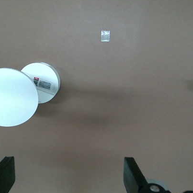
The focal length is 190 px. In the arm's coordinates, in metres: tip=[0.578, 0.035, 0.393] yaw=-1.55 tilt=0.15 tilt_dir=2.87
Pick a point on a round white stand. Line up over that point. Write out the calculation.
Round white stand: pixel (5, 96)
Spot straight below the gripper: (83, 81)
Offset right in the image ≈ -0.140 m
Offset up in the image ≈ 0.012 m (measured in the arm's xy plane; from this camera angle, the point appears below the landing spot)
Image right, in the arm's axes = (cos(yaw), sin(yaw)) = (cos(-1.55), sin(-1.55)) = (0.021, -1.000)
Image up, in the arm's axes = (-sin(yaw), cos(yaw)) = (1.000, 0.021)
Move = offset right × image right + offset up × image up = -0.140 × (0.021, -1.000) + 0.012 × (1.000, 0.021) = (0.009, 0.140) m
New position = tip + move = (0.578, 0.035) + (0.009, 0.140) = (0.587, 0.175) m
Length of the move = √(0.009² + 0.140²) = 0.140 m
Lined up to begin with (within 0.02 m)? 0.140 ≥ 0.02, so no
